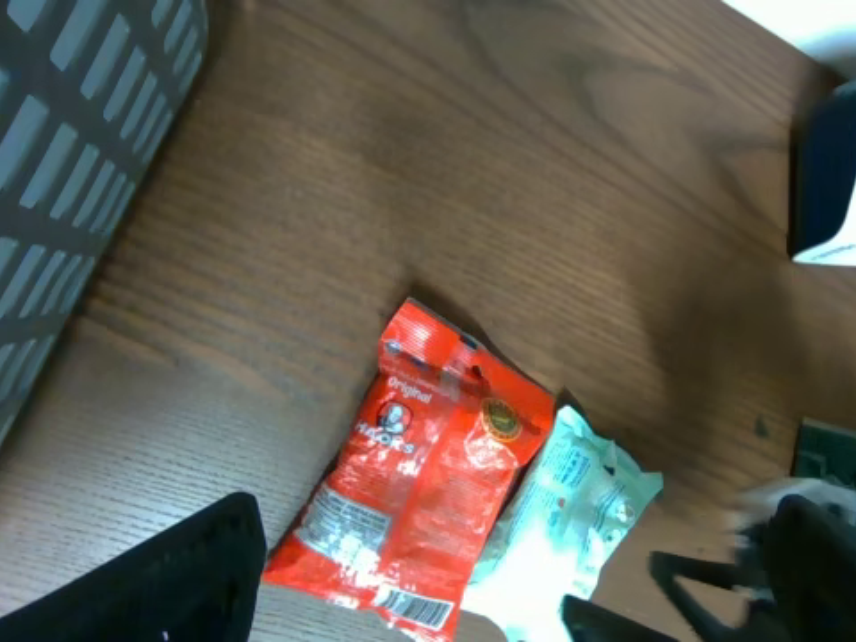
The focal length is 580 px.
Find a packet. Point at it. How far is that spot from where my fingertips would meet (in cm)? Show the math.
Where the fingertips would meet: at (504, 527), depth ≈ 9.5 cm
Packet: at (377, 553), depth ≈ 29.6 cm
Ahead = object depth − fingertip depth = 29.6 − 9.5 = 20.1 cm
Right of the fingertips ≈ -6.7 cm
Down from the fingertips ≈ 8.5 cm
Total distance = √(ahead² + right² + down²) = √(20.1² + (-6.7)² + 8.5²) = 22.8 cm
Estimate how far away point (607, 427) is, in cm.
37.5
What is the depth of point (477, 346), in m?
0.33
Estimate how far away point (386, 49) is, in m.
0.34
